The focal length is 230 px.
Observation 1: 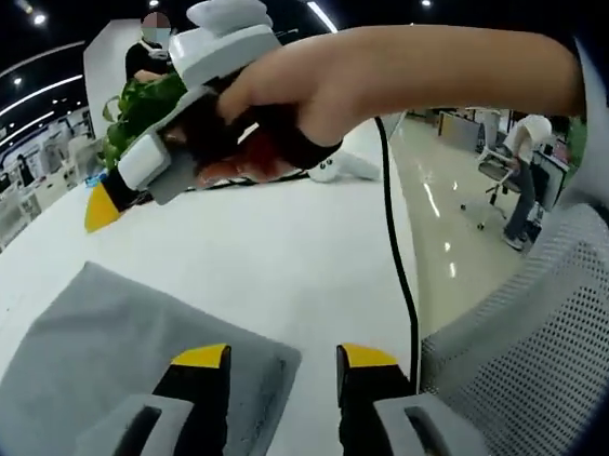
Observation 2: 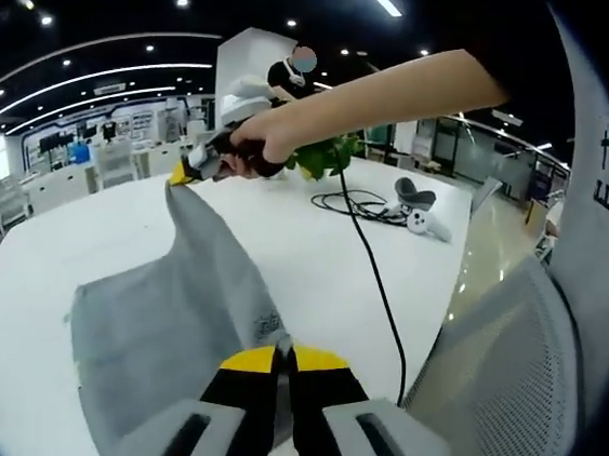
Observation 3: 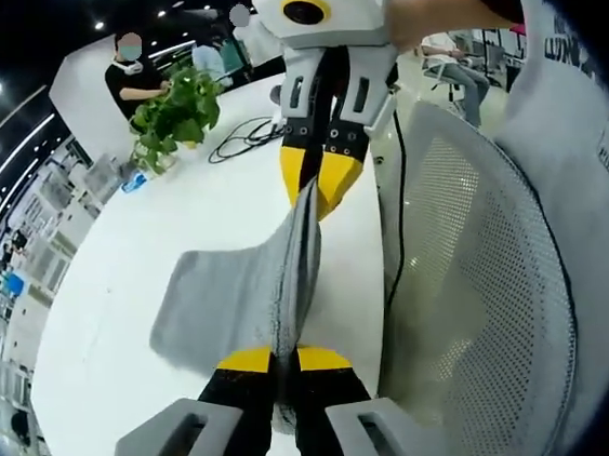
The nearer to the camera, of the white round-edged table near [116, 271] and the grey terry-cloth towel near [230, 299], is the grey terry-cloth towel.
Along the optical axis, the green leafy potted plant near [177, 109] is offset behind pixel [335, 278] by 25.1 cm.
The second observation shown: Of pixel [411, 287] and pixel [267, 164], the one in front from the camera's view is pixel [267, 164].
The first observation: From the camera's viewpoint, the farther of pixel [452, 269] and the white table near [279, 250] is pixel [452, 269].
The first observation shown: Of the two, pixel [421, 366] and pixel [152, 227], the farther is pixel [152, 227].
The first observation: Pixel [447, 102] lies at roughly 9.1 cm from the camera.
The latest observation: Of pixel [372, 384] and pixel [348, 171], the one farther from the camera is pixel [372, 384].
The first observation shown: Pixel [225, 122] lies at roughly 11.7 cm from the camera.
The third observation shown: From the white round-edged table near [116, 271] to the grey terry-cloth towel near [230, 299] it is 40.3 cm.
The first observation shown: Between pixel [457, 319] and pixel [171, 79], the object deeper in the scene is pixel [171, 79].
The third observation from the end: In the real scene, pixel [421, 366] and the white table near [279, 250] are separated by 19.3 cm, point to point.
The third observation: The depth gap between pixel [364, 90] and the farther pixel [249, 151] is 48.6 cm.
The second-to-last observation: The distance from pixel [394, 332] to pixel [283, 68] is 177.4 cm.
